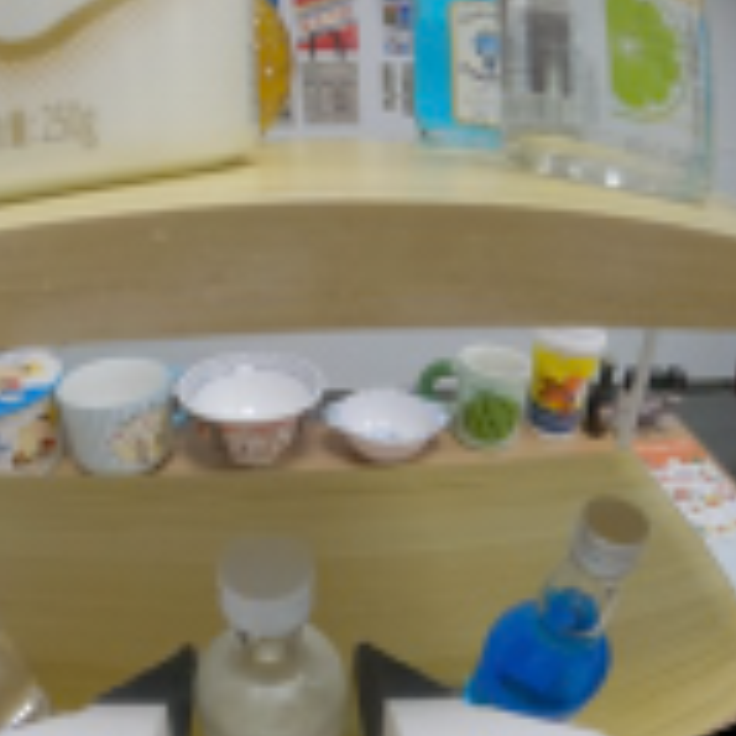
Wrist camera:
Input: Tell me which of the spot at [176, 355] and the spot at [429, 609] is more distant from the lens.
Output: The spot at [176, 355].
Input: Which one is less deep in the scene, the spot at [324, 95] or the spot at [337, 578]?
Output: The spot at [337, 578].
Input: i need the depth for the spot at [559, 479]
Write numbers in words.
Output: Twenty-nine centimetres.
